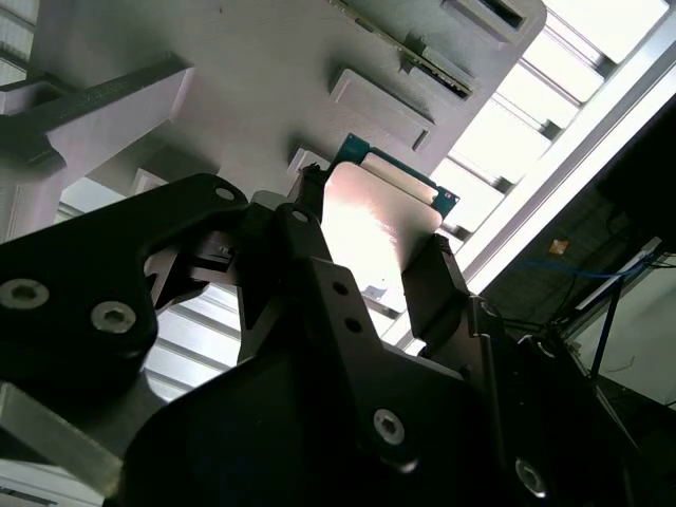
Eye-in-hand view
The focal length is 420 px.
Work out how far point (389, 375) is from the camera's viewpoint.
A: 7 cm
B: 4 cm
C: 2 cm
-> A
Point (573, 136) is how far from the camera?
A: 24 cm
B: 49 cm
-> A
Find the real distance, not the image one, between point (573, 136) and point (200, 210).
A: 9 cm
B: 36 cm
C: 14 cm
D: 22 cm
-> D
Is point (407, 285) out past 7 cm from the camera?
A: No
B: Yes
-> B
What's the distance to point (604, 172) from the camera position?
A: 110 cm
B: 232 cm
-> A
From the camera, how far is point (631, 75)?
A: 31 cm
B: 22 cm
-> B
